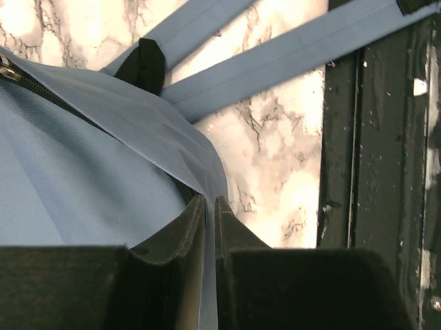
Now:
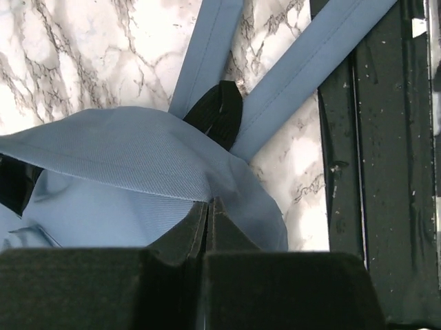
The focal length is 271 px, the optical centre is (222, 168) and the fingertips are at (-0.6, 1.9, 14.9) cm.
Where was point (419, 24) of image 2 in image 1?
[420, 85]
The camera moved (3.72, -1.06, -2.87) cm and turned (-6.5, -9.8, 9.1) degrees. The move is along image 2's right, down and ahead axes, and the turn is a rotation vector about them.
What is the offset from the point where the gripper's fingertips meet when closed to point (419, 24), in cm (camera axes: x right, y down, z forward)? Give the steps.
Same point in image 1: (420, 85)
Lens distortion: small
Corrected for the turn = (420, 85) rotated by (6.5, 9.8, -9.1) degrees = (493, -9)
Shift in x = 493 − 419 = 74 px
Pixels from centre = 493 − 222 = 271 px
Depth = (focal length × move right − pixels from centre × move ahead) / shift = (271 × 3.72 − 271 × (-2.87)) / 74 = (1008.12 − (-777.77)) / 74 = 1785.89 / 74 = 24.1 cm
Right of the camera ≈ 17.7 cm
Down from the camera ≈ -13.0 cm
Offset = (right, down, depth) − fingertips = (17.7, -13.0, 24.1) − (-0.6, 1.9, 14.9) = (18.3, -14.9, 9.2) cm
Is that point where the fingertips would close? no
